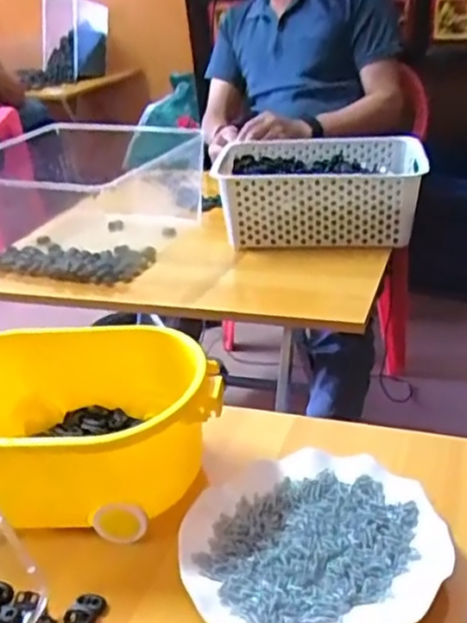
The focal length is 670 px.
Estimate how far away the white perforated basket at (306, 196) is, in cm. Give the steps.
Endpoints: (211, 173), (429, 171)
True span: about 33.9 cm
Span in the image = sqrt((429 - 211)^2 + (173 - 171)^2) = 218 px
Distance from the camera = focal length * true span / span in the image = 670 * 33.9 / 218 = 104.2 cm
